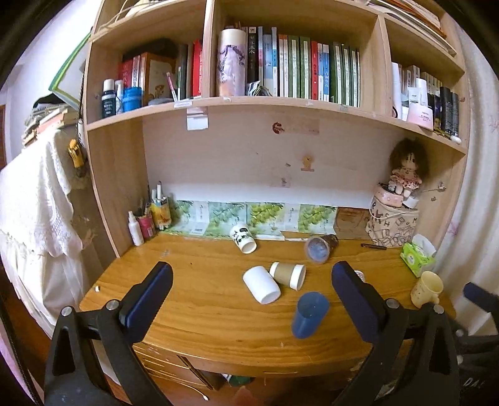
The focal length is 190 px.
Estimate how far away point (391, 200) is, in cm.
55.9
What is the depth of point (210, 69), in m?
0.299
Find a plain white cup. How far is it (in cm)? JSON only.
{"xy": [261, 285], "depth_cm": 42.7}
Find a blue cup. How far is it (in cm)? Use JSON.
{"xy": [309, 314], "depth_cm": 30.6}
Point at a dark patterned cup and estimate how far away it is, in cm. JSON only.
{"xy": [320, 247], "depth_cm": 56.0}
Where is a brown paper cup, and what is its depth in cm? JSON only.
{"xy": [288, 275], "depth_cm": 45.2}
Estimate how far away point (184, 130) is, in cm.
63.5
